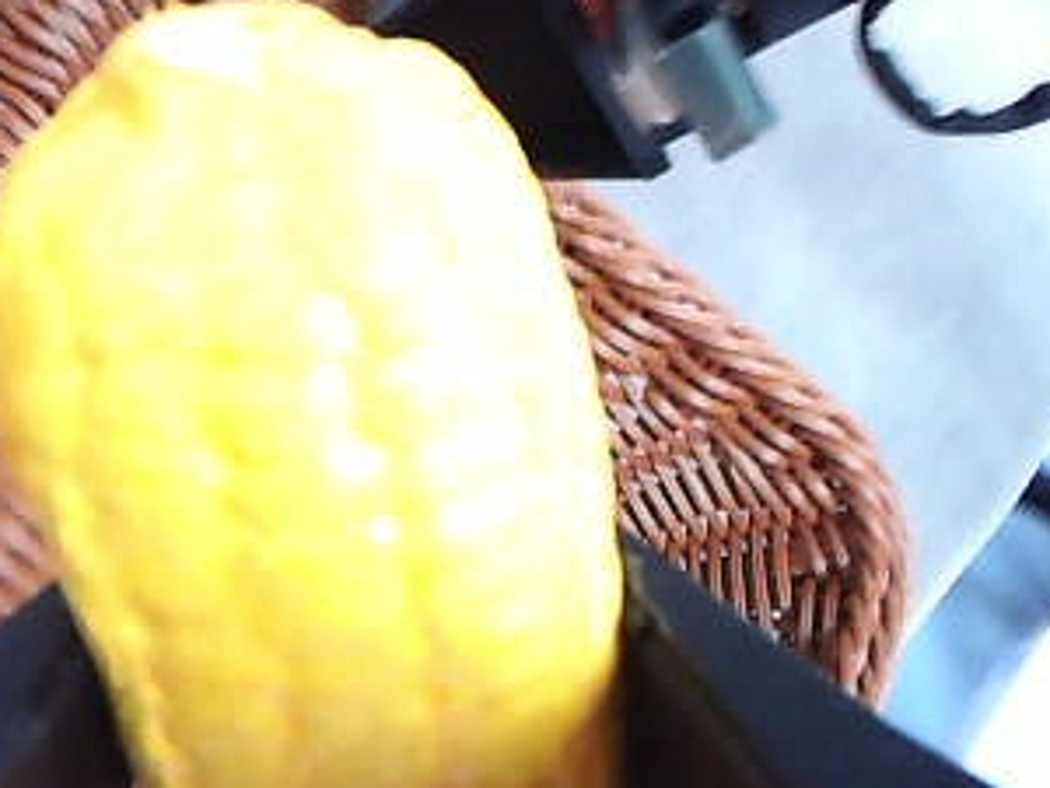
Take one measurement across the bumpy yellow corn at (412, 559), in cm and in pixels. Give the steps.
Real size ≈ 3.6 cm
Edges: (87, 641), (617, 509)
Apparent size = √((617 − 87)² + (641 − 509)²) = 546 px
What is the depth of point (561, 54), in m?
0.28
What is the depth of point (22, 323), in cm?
9.3
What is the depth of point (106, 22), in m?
0.34
